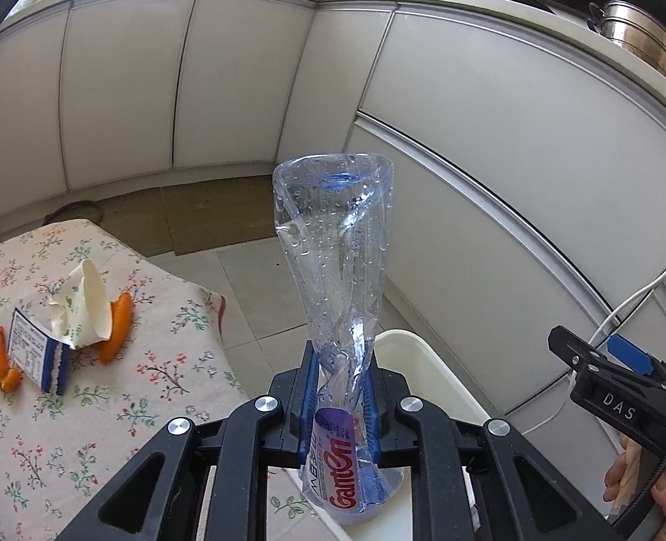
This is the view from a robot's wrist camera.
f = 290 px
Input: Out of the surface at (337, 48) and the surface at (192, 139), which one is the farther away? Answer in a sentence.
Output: That would be the surface at (192, 139).
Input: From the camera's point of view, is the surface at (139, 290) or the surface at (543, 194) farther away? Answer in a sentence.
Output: It's the surface at (543, 194).
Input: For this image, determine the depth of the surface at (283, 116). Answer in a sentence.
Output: I'd estimate 933 mm.
